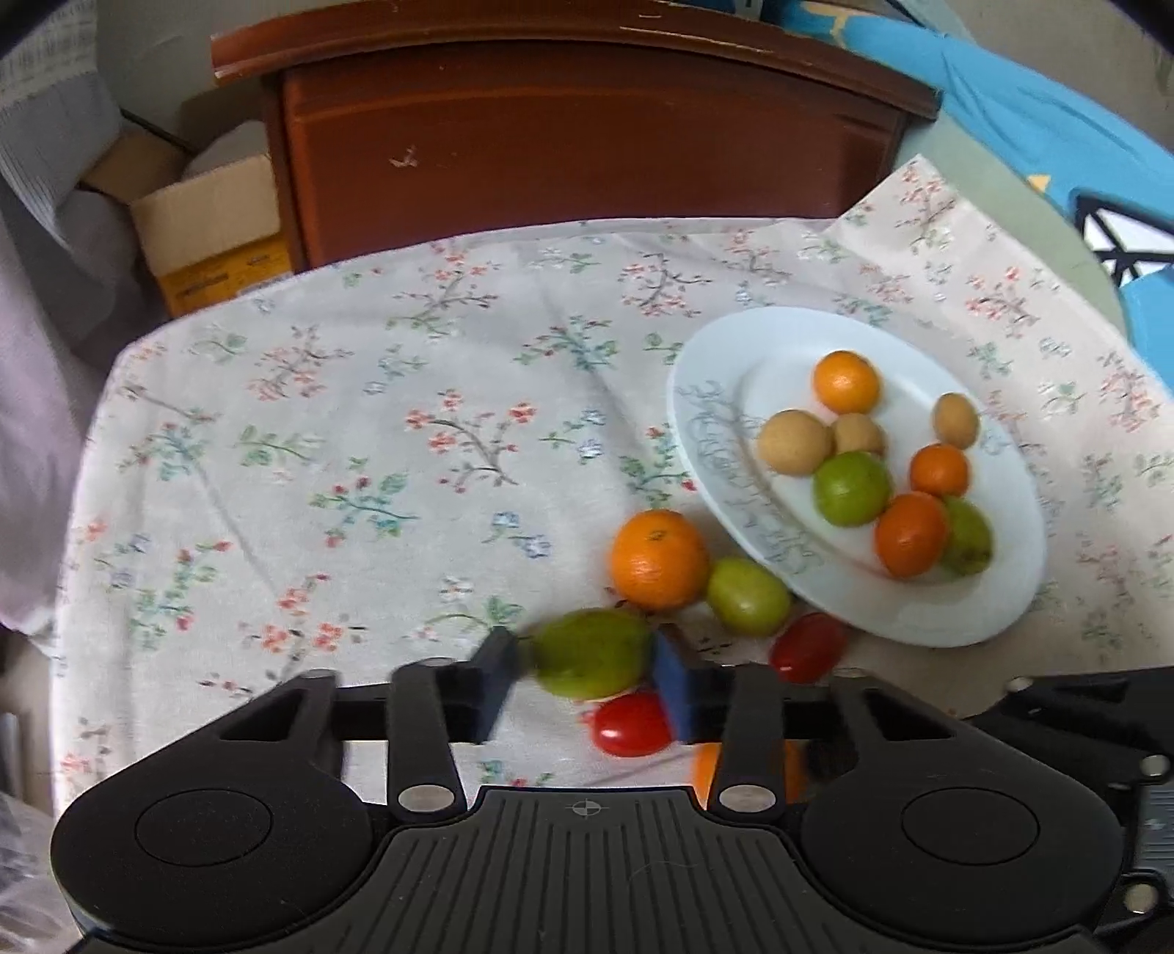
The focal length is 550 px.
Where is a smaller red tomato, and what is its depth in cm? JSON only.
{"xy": [629, 726], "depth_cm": 14.5}
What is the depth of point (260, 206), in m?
0.316
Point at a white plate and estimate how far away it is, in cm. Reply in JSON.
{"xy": [743, 369], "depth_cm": 25.3}
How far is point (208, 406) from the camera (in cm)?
21.7
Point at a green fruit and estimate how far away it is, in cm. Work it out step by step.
Location: (748, 597)
Edges: (727, 626), (764, 569)
Span in pixels = √((764 − 727)² + (626 − 569)²) = 68 px
Actual span ≈ 2.2 cm
Distance = focal length × actual span / span in pixels = 550 × 2.2 / 68 = 17.8 cm
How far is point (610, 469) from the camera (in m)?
0.215
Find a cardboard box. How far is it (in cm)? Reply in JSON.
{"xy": [210, 230], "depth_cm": 30.7}
